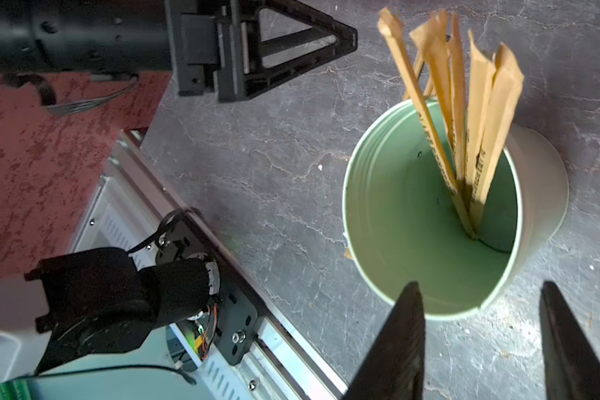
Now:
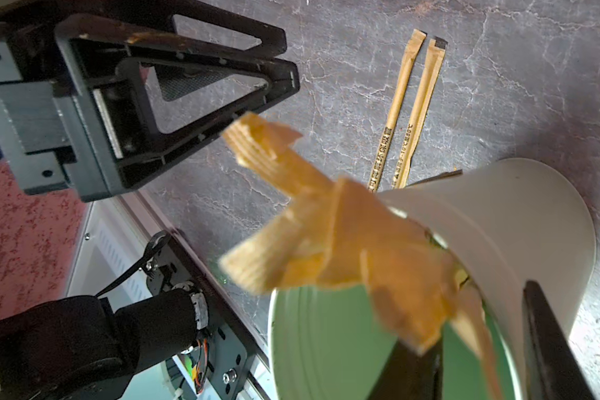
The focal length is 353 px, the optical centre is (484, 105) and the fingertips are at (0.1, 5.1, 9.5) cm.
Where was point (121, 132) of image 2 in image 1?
[249, 56]
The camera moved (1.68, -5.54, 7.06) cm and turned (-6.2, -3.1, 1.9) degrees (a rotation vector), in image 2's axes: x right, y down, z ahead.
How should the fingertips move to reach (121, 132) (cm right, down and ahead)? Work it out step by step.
Match in image 1: (249, 56)
Lens distortion: small
Corrected for the turn = (249, 56) rotated by (6.2, 3.1, -1.9) degrees = (269, 26)
Disparity in x = 269 - 121 = 148 px
Pixels from centre = 269 - 484 = -215 px
Depth = (focal length * move right - pixels from centre * move ahead) / disparity = (353 * 1.68 - (-215) * 7.06) / 148 = (593.04 - (-1517.9)) / 148 = 2110.94 / 148 = 14.3 cm
Right of the camera = (x - centre x) * depth / focal length = (121 - 484) * 14.3 / 353 = -14.7 cm
Down from the camera = (y - centre y) * depth / focal length = (132 - 105) * 14.3 / 353 = 1.1 cm
From the fingertips = (right, down, depth) - fingertips = (-14.7, 1.1, 14.3) - (0.1, 5.1, 9.5) = (-14.8, -4.0, 4.8) cm
Between the fingers? no
